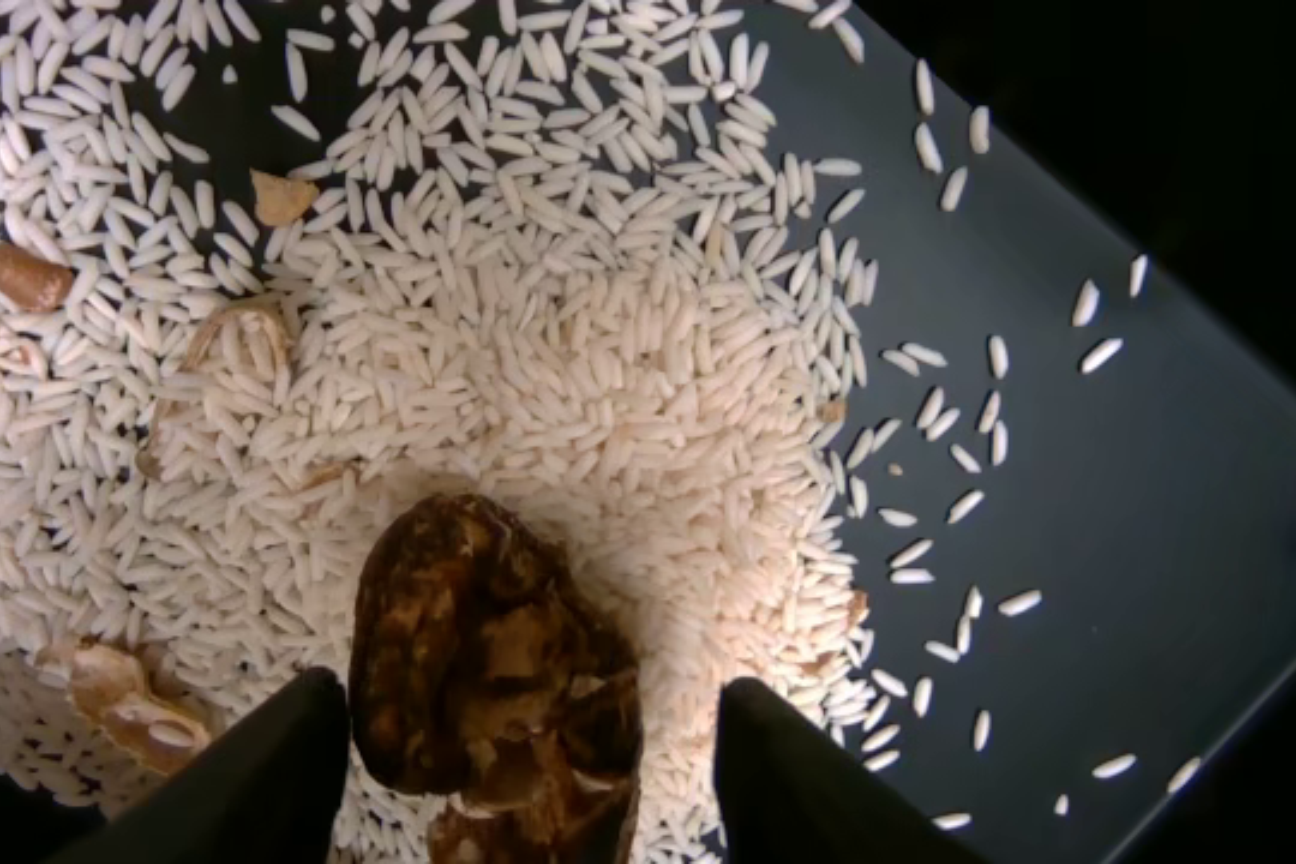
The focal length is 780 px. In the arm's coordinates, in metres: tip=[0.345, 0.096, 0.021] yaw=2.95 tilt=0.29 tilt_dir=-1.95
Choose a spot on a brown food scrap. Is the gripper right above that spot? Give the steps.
Brown food scrap: pixel (34, 279)
Where the gripper would land: (527, 709)
Offset right in the picture ≈ -0.066 m
Offset up in the picture ≈ 0.051 m
Picture right, in the arm's axes = (cos(yaw), sin(yaw)) = (cos(2.95), sin(2.95)) = (-0.982, 0.190)
Picture up, in the arm's axes = (-sin(yaw), cos(yaw)) = (-0.190, -0.982)
Move = offset right × picture right + offset up × picture up = -0.066 × (-0.982, 0.190) + 0.051 × (-0.190, -0.982) = (0.055, -0.063) m
Target = tip + move = (0.345, 0.096) + (0.055, -0.063) = (0.400, 0.033) m
Length of the move = √(0.055² + (-0.063)²) = 0.084 m
Lined up (within 0.02 m)? 0.084 ≥ 0.02, so no
